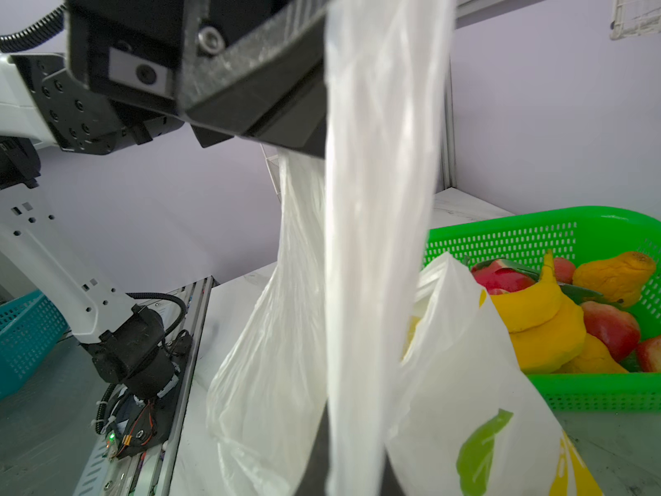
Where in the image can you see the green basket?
(639, 241)

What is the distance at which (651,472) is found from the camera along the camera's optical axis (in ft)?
0.77

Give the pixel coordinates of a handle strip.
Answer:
(377, 215)

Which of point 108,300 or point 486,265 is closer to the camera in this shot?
point 486,265

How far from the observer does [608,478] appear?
0.24 meters

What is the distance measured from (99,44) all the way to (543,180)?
2.146 feet

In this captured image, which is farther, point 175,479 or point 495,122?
point 495,122

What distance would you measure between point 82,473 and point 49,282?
0.863ft

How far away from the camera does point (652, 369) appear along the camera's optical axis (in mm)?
256

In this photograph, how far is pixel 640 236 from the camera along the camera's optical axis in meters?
0.33

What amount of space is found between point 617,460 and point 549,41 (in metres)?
0.54

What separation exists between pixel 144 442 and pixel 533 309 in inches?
20.44

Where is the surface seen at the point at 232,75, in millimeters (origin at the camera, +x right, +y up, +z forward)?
(-25, 42, 72)

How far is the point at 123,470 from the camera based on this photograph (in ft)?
1.31

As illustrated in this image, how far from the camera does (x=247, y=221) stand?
73.4 cm

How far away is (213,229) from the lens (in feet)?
2.37

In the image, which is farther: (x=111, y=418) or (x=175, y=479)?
(x=111, y=418)

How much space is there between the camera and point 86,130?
0.20m

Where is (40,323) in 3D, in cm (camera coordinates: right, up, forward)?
(-65.3, -15.8, 67.0)
